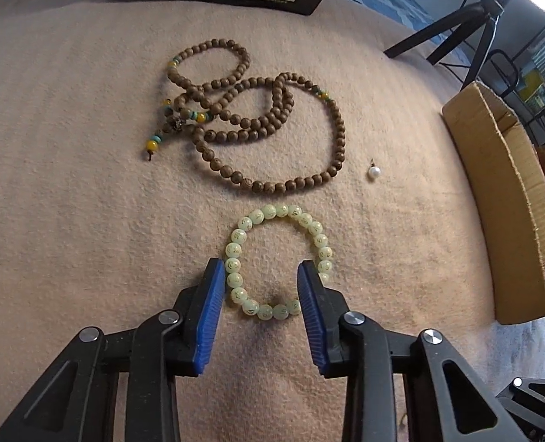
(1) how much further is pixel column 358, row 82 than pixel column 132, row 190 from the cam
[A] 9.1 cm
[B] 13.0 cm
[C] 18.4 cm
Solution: A
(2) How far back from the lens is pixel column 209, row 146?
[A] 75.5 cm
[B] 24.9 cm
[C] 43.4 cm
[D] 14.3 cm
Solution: D
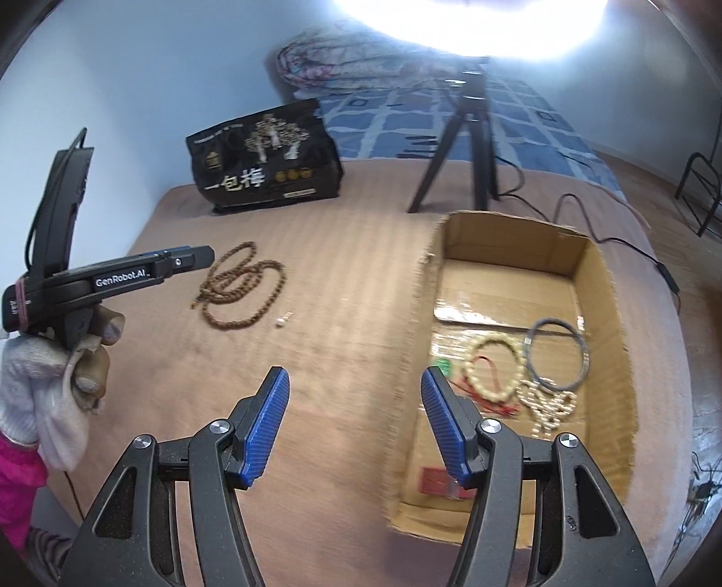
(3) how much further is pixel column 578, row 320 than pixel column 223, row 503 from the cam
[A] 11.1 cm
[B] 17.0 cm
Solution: B
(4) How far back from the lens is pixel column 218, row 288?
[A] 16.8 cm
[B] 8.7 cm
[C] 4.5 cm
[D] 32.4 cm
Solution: D
